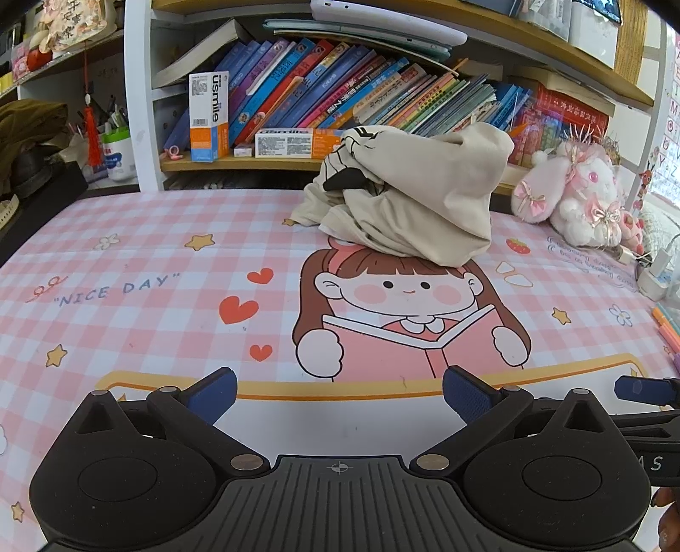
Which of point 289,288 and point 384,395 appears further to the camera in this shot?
point 289,288

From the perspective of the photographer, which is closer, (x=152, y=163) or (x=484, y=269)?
(x=484, y=269)

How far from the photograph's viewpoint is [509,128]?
44.8 cm

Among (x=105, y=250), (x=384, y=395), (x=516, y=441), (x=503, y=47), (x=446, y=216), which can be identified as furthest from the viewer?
(x=503, y=47)

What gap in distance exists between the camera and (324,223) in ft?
1.095

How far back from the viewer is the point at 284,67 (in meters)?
0.402

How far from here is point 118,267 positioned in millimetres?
278

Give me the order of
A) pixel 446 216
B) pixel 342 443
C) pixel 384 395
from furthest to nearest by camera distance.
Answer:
pixel 446 216, pixel 384 395, pixel 342 443

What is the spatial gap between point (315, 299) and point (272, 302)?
0.036m

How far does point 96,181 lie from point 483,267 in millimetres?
706

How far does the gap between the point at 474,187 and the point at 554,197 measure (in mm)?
292

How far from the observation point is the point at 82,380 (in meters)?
0.170

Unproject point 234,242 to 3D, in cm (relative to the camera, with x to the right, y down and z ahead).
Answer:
(-11.5, -5.3, 32.6)

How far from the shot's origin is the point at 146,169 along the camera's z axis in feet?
1.358

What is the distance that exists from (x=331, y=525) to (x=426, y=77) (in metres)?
0.562

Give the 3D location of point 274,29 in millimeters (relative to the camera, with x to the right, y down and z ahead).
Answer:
(-98, -386, 340)

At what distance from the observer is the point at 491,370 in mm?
218

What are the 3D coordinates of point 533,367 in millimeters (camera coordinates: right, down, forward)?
(157, 62, 220)

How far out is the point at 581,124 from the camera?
0.414 meters

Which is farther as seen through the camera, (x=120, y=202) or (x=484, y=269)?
(x=120, y=202)

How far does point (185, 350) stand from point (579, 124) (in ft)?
2.323

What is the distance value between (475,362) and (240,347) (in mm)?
176

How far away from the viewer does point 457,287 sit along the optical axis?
29.5 cm
